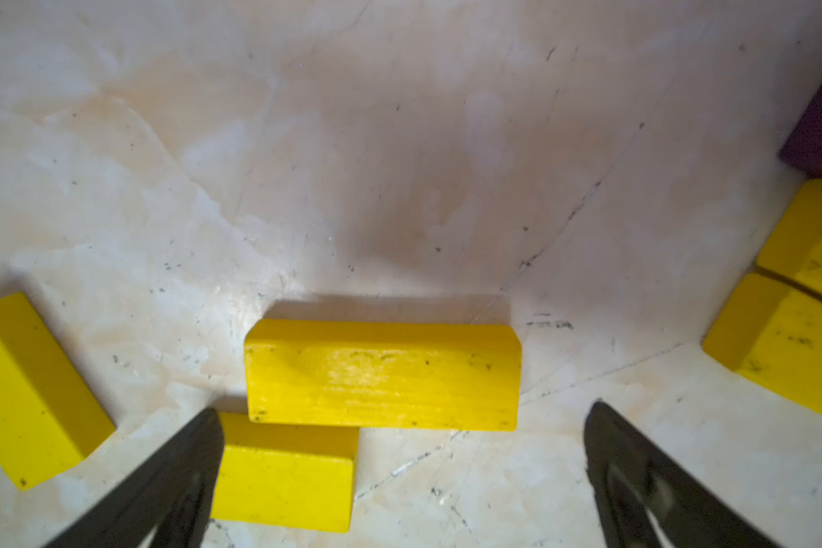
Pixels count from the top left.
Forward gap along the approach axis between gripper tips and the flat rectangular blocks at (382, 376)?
2.5 cm
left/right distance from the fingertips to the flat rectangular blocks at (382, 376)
0.4 cm left
